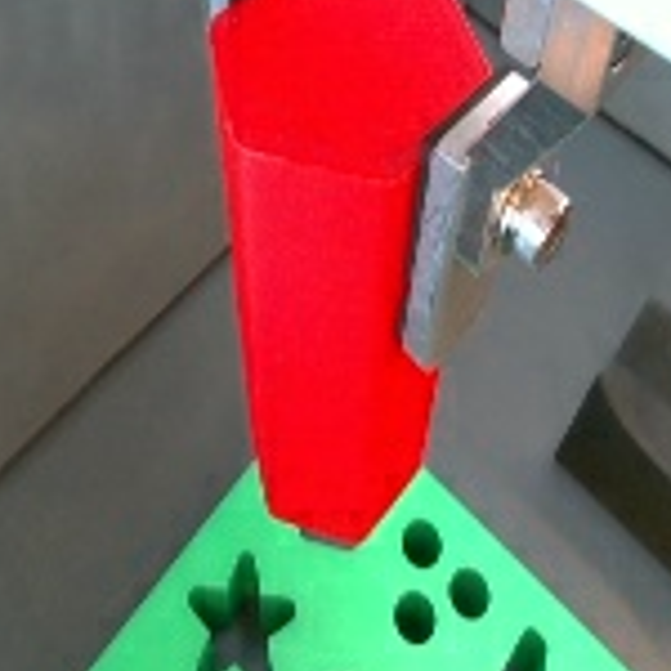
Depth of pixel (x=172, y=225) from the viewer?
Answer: ~49.6 centimetres
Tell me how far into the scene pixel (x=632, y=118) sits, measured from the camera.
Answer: ~61.4 centimetres
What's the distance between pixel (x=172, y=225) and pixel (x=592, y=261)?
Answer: ~31.9 centimetres
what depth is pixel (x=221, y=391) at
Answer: ~47.6 centimetres
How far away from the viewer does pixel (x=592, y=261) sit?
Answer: ~55.2 centimetres
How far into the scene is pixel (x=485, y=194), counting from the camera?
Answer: ~10.8 centimetres
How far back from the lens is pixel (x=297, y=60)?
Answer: ~12.8 centimetres
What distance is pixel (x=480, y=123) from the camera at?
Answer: ~11.2 centimetres
